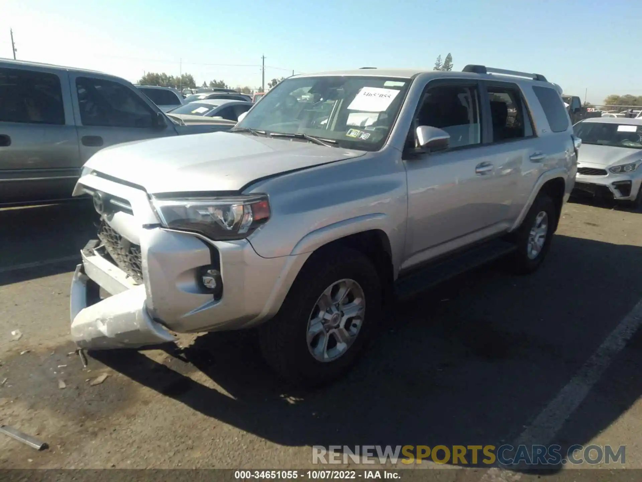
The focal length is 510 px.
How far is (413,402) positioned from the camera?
3105 millimetres

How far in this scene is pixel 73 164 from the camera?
5.92 metres

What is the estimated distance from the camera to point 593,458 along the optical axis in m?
2.73

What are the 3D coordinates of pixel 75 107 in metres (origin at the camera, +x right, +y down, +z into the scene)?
(-2.88, -1.56, 5.97)

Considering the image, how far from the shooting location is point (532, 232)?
536 cm

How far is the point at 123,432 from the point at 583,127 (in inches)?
433

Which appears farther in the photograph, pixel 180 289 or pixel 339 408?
pixel 339 408

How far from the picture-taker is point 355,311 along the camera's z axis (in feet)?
10.6

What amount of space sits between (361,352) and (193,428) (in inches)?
46.8

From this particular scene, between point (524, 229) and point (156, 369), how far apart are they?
12.2ft

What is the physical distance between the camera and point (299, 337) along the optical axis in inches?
113

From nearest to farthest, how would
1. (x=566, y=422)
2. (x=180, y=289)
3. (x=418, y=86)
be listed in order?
1. (x=180, y=289)
2. (x=566, y=422)
3. (x=418, y=86)

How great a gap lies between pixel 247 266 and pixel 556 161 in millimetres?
4058

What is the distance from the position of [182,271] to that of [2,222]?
5059 mm

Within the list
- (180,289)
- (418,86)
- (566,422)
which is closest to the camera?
(180,289)

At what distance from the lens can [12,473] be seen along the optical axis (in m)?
2.39

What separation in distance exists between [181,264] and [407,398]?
1.63 metres

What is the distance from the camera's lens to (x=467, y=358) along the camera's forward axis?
3664 millimetres

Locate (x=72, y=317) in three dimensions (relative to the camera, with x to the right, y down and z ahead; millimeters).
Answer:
(-1538, 471, 3152)

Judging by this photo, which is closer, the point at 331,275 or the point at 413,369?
the point at 331,275

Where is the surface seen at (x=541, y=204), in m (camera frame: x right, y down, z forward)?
(2.28, -0.38, 5.26)

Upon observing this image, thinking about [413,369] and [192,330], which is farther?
[413,369]

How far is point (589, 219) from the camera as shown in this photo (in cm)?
849
